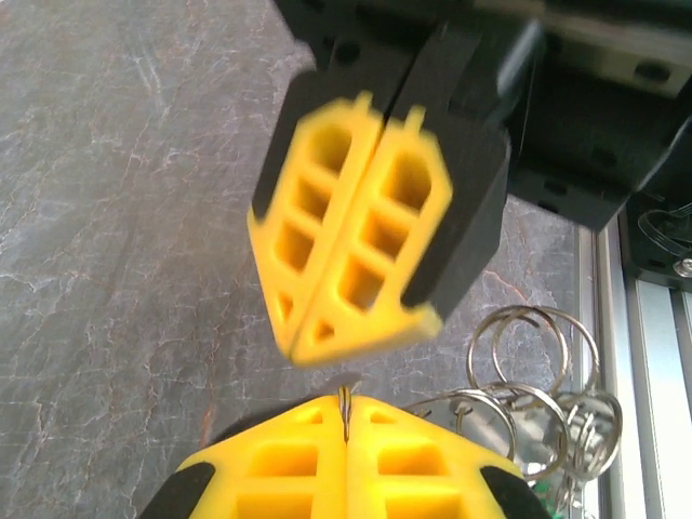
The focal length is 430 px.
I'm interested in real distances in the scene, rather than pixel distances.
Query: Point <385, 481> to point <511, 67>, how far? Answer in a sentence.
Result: Point <385, 481> and point <511, 67> are 7.5cm apart.
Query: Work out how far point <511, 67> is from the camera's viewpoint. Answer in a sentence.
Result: Point <511, 67> is at a depth of 8.0cm.
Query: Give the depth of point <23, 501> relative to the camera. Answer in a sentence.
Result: The depth of point <23, 501> is 20.5cm.
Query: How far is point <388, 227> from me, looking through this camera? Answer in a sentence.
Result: The scene depth at point <388, 227> is 9.3cm.
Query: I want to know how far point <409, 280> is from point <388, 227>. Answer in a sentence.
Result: A straight line from point <409, 280> to point <388, 227> would be 1.3cm long.
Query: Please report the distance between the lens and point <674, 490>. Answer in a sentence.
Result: Looking through the camera, point <674, 490> is about 21.6cm away.
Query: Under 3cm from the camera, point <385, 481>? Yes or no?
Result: no
